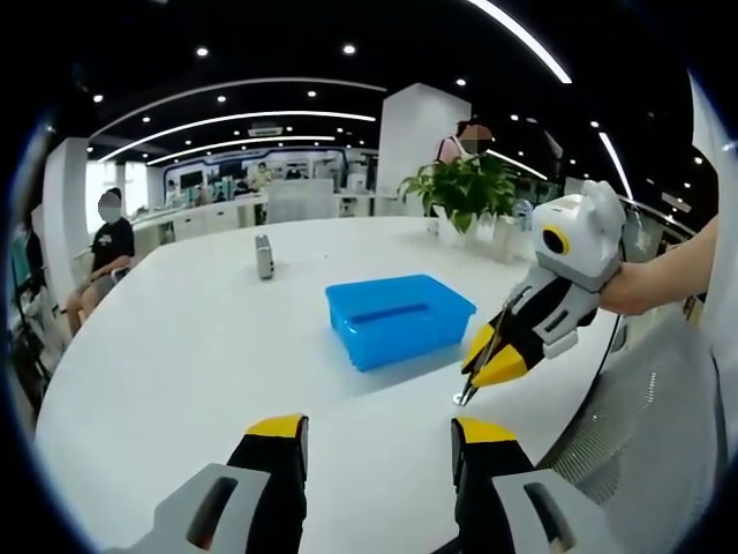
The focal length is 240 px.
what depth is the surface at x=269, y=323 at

32.5 cm

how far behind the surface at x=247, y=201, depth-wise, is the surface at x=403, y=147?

59.1 cm

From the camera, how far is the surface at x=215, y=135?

329.2 cm

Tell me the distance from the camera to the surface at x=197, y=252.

61.9 cm

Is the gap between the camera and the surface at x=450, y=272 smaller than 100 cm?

yes

